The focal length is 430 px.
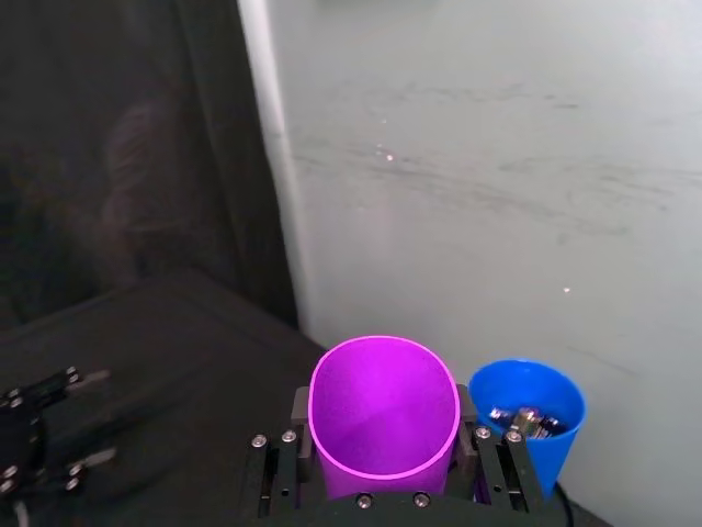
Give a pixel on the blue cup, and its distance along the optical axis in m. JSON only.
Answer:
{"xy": [527, 422], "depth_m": 0.253}

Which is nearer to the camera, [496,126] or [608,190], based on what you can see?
[608,190]

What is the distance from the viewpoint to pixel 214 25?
0.749 metres

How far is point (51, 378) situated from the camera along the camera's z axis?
37.8 centimetres

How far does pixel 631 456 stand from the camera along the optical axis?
601 millimetres

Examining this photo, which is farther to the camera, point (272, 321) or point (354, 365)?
point (272, 321)

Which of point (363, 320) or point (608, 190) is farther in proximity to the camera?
point (363, 320)

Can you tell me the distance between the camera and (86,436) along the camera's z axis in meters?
0.477

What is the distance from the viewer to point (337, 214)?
0.914 meters

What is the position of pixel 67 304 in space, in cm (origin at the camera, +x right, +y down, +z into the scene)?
(-49.0, 7.0, 74.3)

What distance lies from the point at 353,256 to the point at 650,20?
0.623m

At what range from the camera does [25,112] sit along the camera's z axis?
0.636 meters

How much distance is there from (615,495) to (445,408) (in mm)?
682

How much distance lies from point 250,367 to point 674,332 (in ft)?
1.686

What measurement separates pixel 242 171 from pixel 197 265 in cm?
20.6

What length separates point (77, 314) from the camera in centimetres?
71.5

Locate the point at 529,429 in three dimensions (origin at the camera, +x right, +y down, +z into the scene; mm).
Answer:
(104, 97, 250)

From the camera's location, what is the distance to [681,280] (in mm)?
474
